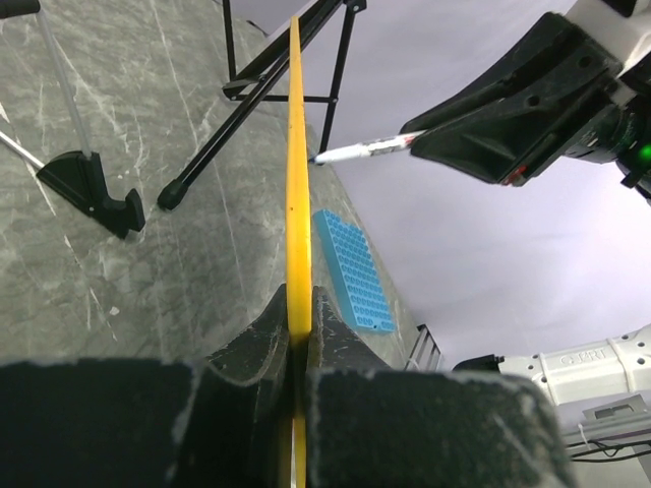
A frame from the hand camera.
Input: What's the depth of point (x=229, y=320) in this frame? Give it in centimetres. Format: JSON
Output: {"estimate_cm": 36.5}
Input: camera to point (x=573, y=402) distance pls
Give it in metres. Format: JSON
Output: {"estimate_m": 0.464}
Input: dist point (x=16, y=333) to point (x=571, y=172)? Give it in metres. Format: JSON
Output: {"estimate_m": 0.792}
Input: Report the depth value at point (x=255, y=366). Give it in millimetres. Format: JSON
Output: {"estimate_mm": 75}
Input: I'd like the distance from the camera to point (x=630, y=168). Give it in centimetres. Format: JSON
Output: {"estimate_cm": 32.5}
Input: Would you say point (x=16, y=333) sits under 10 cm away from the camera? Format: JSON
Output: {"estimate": false}
